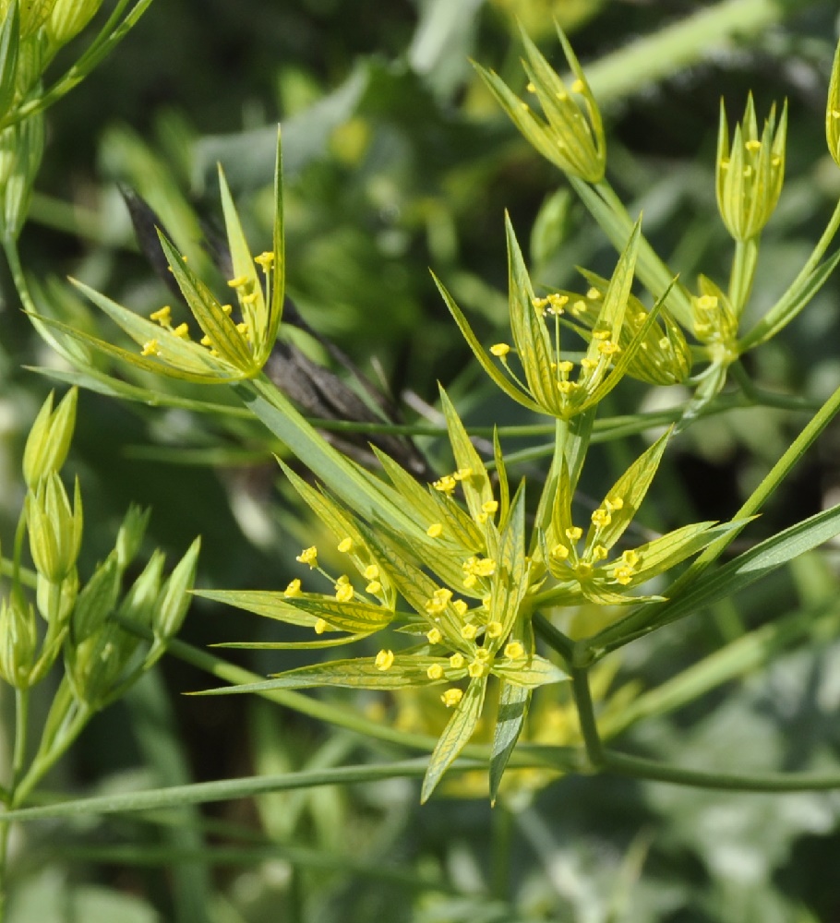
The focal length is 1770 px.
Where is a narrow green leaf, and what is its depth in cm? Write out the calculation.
Position in the image: (353, 675)
Opposite edges: (192, 693), (465, 669)
Apparent size = √((465 - 192)² + (693 - 669)²) = 274 px
True size ≈ 1.8 cm
Depth = focal length × true size / apparent size = 1770 × 1.8 / 274 = 11.6 cm
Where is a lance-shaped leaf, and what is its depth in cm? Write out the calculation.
Position in the image: (529, 329)
Opposite edges: (505, 215), (555, 411)
Apparent size = √((555 - 505)² + (411 - 215)²) = 202 px
True size ≈ 1.3 cm
Depth = focal length × true size / apparent size = 1770 × 1.3 / 202 = 11.4 cm
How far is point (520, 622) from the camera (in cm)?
11.3
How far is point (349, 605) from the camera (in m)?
0.12
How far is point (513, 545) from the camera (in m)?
0.11
